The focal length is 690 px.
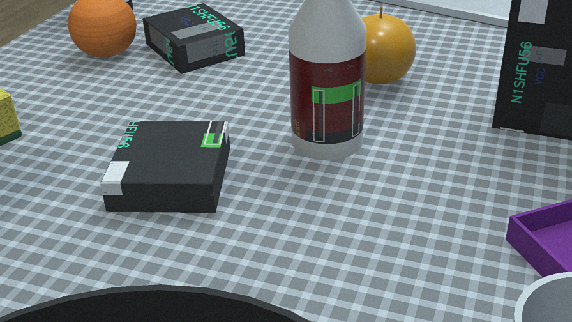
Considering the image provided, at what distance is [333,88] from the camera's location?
50.0 centimetres

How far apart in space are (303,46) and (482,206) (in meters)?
0.169

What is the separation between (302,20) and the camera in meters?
0.489

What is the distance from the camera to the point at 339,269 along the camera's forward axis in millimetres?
432

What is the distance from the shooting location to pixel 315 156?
535mm

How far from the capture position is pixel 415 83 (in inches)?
25.08

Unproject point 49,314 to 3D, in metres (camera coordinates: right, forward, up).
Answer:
(-0.088, 0.255, -0.057)

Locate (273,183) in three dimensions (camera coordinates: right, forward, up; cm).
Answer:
(-0.9, 51.2, -1.7)

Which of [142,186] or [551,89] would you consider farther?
[551,89]

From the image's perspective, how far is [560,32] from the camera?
50.6 cm

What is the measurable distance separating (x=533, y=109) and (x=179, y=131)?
278 mm

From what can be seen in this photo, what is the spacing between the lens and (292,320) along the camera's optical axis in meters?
0.244

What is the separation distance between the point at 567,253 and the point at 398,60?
0.237 m

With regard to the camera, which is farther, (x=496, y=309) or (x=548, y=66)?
(x=548, y=66)

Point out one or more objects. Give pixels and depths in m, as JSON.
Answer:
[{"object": "box", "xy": [167, 167], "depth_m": 0.487}]

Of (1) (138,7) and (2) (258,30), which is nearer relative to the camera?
(2) (258,30)

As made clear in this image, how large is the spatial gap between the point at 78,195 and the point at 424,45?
383 millimetres

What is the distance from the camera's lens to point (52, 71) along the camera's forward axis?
0.682 meters
